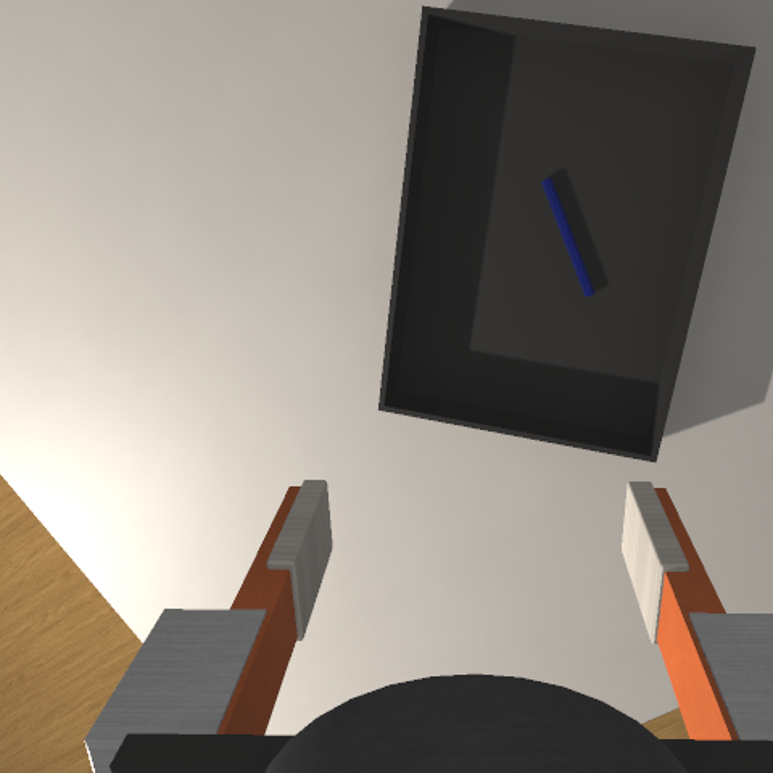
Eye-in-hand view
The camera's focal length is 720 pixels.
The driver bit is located 32cm from the end effector's fingertips.
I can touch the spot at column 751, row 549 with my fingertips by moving 19cm right, 21cm down and 29cm forward.
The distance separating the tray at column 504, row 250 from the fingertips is 33cm.
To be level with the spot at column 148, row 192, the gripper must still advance 37cm.
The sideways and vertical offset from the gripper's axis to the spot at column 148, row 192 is 23cm left and 3cm up.
